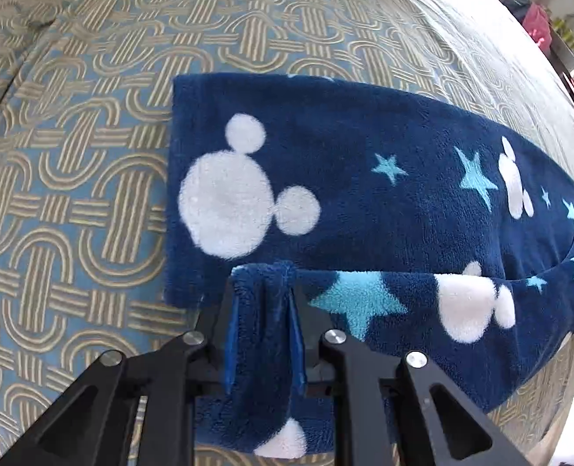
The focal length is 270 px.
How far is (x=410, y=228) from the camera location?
15.8cm

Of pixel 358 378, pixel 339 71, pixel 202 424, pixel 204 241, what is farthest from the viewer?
pixel 339 71

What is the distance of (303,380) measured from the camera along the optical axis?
0.071 m

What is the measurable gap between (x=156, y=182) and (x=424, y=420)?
0.565ft

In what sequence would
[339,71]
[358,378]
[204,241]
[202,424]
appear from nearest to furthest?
[358,378] → [202,424] → [204,241] → [339,71]

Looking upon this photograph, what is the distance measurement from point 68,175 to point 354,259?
19.4 cm

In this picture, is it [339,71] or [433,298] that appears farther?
[339,71]

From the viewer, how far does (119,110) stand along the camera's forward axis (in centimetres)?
15.5

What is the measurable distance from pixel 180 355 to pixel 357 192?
5.21 inches

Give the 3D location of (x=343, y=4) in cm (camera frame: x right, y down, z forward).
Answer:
(7.8, -28.3, 24.3)

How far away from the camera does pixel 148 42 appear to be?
17.5cm

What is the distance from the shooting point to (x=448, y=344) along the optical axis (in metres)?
0.129

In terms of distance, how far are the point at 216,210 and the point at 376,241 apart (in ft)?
0.308

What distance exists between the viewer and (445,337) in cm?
12.9

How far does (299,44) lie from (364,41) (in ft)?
0.262

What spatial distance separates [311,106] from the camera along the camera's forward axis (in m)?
0.171

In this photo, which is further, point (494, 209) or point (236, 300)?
point (494, 209)

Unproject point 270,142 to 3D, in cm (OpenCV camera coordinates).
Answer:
(-0.9, -5.7, 16.2)

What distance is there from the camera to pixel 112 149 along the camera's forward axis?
14.7cm

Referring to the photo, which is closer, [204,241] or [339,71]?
[204,241]

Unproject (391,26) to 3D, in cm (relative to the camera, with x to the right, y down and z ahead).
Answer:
(14.0, -25.6, 24.8)

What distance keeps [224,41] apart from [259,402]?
260 millimetres

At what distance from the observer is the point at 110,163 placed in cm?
14.5
